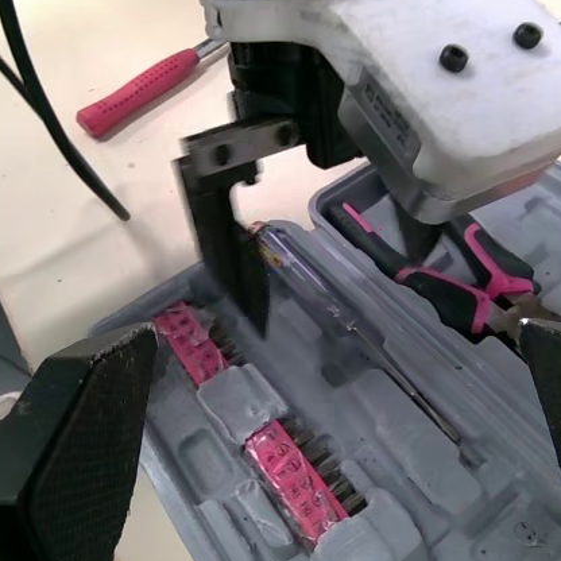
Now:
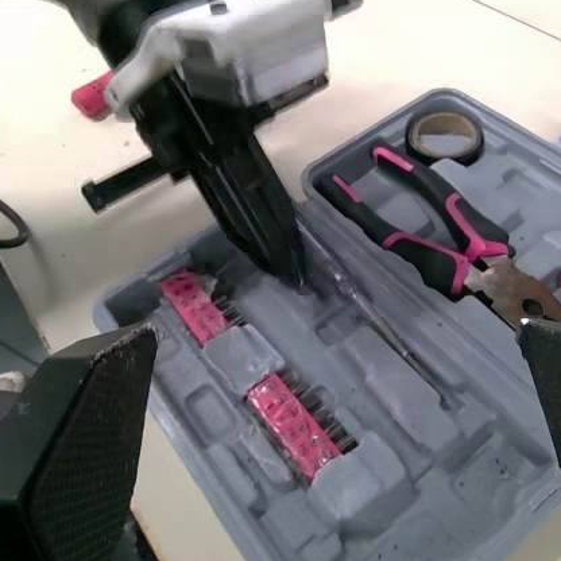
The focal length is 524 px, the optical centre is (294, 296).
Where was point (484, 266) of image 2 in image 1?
[508, 304]
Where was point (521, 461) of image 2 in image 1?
[551, 527]
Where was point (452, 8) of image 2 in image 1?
hidden
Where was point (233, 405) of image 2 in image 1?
[231, 454]
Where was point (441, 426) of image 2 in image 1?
[461, 485]
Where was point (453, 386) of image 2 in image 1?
[474, 438]
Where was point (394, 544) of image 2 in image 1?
out of view
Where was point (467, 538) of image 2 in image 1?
out of view
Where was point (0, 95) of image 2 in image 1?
[4, 115]
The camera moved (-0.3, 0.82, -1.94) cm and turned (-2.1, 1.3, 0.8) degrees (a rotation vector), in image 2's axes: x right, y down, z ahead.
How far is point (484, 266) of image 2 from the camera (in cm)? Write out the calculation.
In image 1: (508, 304)
Lens distortion: small
Without the rotation = (508, 304) rotated by (2.1, -1.3, -0.8) degrees = (494, 282)
Disparity in y = 282 - 266 = 16 px
Pixels from centre = 282 - 296 = -14 px
Depth = (focal length · move down - pixels from centre · move ahead) / disparity = (524 · 0.82 - (-14) · (-1.94)) / 16 = (429.68 - 27.16) / 16 = 402.52 / 16 = 25.2 cm
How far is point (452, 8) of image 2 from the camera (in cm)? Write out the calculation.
In image 1: hidden, so can't triangulate
Estimated depth ≈ 40.0 cm
